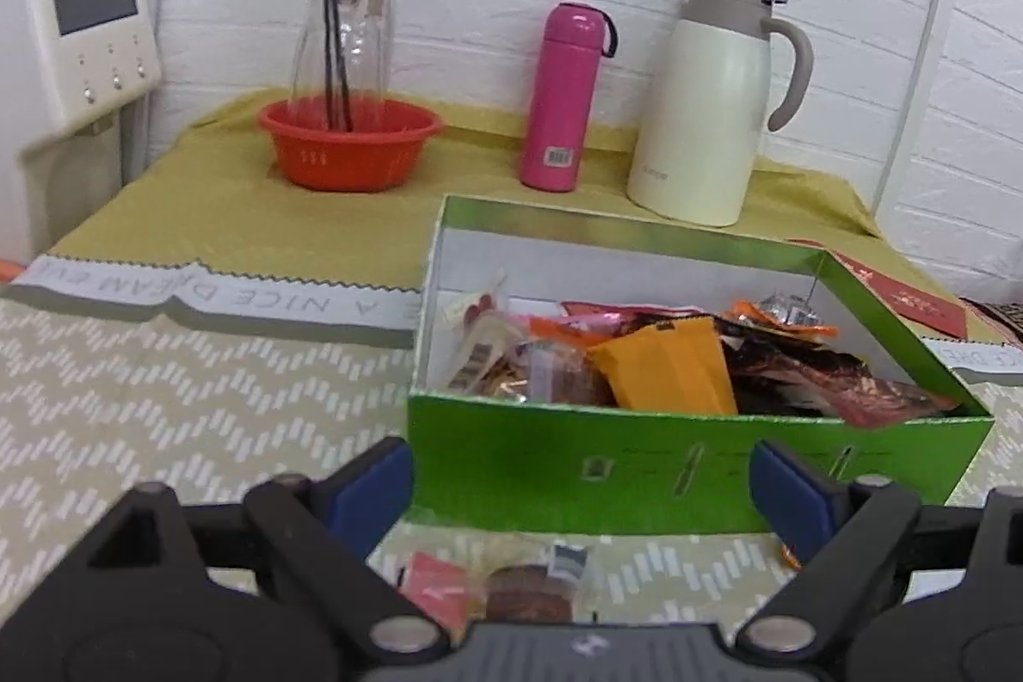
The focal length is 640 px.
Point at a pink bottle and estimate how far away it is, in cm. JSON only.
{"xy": [573, 43], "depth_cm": 62.0}
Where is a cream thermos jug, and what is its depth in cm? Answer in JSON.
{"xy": [711, 86], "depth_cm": 62.6}
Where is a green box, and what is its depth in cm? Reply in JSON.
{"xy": [501, 466], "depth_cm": 23.6}
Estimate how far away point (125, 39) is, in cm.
49.7
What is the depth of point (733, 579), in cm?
25.2
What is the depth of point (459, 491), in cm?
24.0
